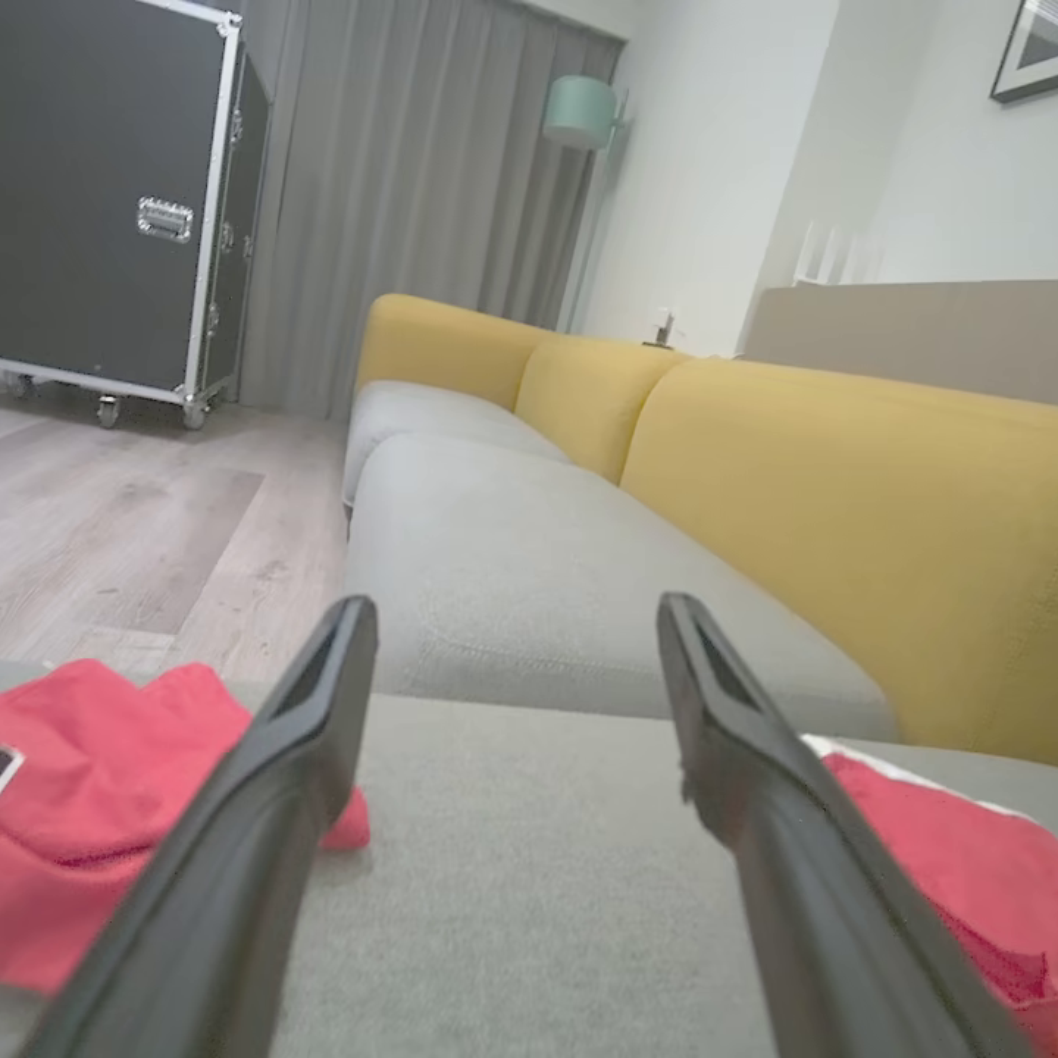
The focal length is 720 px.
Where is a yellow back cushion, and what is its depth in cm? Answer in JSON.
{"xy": [1011, 541], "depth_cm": 73.4}
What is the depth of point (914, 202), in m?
1.75
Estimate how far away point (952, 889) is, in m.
0.28
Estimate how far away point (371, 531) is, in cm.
103.3
